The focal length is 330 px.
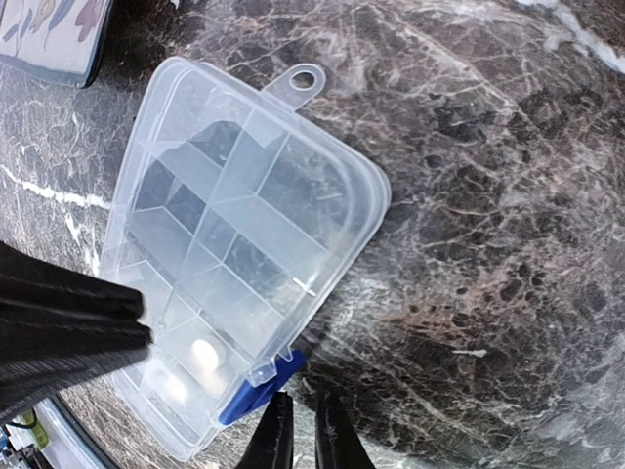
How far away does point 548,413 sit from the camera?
0.065 metres

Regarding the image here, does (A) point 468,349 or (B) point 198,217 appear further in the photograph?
(B) point 198,217

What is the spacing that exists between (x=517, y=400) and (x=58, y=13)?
0.800 ft

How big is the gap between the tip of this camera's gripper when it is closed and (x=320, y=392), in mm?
6

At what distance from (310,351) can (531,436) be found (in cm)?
7.1

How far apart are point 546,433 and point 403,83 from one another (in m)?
0.101

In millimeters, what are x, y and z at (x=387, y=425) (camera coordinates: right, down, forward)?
(25, 57, 87)

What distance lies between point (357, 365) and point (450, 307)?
0.031m

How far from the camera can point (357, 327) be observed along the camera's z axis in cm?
8.5

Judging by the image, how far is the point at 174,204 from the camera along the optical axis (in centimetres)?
11.5

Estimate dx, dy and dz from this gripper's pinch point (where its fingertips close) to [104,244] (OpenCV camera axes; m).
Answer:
(-0.087, -0.048, 0.035)

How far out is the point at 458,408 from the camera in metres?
0.076

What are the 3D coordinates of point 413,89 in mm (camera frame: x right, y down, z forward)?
(25, -33, 68)

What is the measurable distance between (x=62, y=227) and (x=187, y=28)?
13.1 centimetres

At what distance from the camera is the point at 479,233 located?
0.067m

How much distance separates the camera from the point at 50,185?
15.4 centimetres

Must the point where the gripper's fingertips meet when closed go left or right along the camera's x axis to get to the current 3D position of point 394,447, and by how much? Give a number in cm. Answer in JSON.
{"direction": "right", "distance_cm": 2.8}

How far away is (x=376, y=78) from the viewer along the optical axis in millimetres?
71

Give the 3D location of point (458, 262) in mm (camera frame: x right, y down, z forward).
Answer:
(35, 6, 71)

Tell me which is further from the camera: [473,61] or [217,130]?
[217,130]

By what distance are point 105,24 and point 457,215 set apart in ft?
0.406

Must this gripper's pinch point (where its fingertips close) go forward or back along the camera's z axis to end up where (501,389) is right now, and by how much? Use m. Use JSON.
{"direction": "back", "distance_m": 0.024}

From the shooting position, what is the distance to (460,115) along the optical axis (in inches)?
2.53

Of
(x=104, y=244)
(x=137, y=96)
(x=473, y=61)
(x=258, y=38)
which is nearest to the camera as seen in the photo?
(x=473, y=61)

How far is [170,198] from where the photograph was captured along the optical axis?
0.114 meters

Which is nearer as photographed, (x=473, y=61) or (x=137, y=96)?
(x=473, y=61)

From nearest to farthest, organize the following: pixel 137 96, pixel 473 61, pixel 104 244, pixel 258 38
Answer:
pixel 473 61 → pixel 258 38 → pixel 137 96 → pixel 104 244
